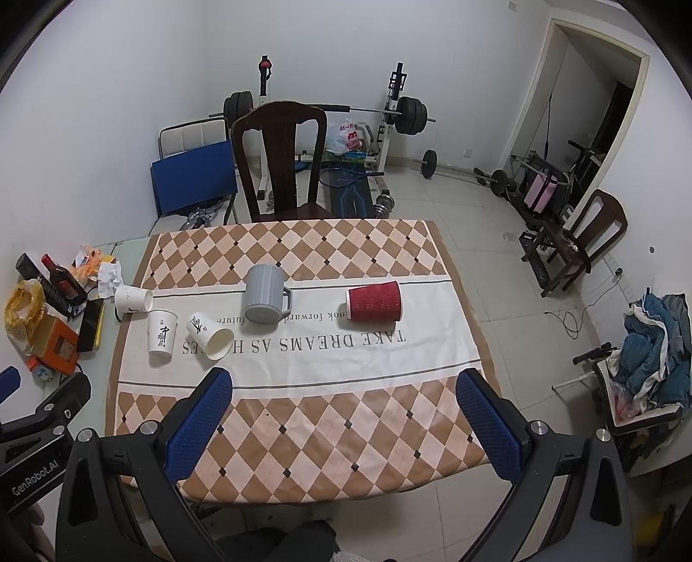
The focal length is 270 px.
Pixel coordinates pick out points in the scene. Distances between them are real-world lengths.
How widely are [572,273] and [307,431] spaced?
7.663ft

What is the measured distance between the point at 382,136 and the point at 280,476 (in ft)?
7.937

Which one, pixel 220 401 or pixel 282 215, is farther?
pixel 282 215

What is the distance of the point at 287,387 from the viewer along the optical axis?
49.3 cm

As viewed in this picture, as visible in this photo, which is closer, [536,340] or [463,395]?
[463,395]

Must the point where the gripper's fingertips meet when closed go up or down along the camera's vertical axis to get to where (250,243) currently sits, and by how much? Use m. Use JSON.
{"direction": "up", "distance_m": 0.175}

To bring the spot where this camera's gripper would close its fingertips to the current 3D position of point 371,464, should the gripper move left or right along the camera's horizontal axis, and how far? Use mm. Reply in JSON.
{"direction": "right", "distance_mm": 51}

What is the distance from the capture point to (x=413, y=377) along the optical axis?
0.530 metres

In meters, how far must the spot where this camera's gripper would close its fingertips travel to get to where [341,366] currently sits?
0.416

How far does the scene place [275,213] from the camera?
127.9 cm

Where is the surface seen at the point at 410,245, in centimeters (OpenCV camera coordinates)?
(19.4, -14.0, 75.4)

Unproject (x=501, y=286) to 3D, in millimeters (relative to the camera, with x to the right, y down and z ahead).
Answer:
(1167, -47, 1719)

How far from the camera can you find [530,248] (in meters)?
1.904

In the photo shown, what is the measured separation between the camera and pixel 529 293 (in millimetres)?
1719

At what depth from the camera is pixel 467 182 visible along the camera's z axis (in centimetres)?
261.2

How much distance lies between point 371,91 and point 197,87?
1456mm

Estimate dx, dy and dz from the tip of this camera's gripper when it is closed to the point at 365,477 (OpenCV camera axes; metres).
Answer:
(0.039, 0.303, 0.274)

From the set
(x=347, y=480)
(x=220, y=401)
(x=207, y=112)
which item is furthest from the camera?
(x=207, y=112)

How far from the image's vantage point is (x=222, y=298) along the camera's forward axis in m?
0.590

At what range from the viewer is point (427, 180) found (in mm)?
2461

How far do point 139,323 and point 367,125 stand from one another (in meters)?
2.414

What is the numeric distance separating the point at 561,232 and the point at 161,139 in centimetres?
284.3

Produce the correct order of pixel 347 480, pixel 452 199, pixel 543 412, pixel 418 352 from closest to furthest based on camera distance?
pixel 347 480 → pixel 418 352 → pixel 543 412 → pixel 452 199

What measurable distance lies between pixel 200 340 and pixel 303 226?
43.8 cm

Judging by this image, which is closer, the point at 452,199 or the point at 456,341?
the point at 456,341

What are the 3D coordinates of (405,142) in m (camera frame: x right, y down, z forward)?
(0.625, -1.520, 2.336)

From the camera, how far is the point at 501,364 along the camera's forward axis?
135.3 cm
